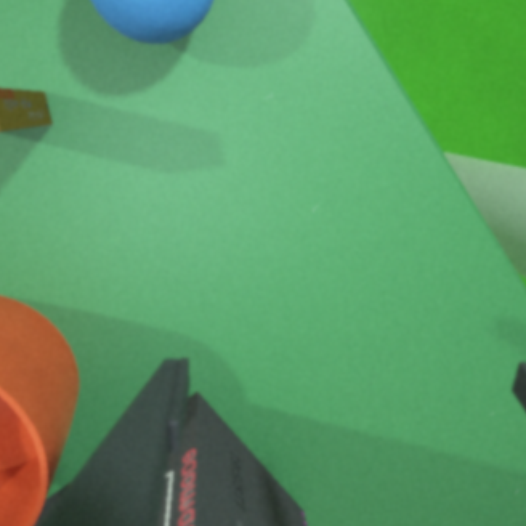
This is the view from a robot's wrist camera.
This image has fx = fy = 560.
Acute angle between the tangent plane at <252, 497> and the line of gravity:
0°
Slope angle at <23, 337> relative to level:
87°
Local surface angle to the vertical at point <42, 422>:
0°
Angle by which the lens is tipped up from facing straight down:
17°
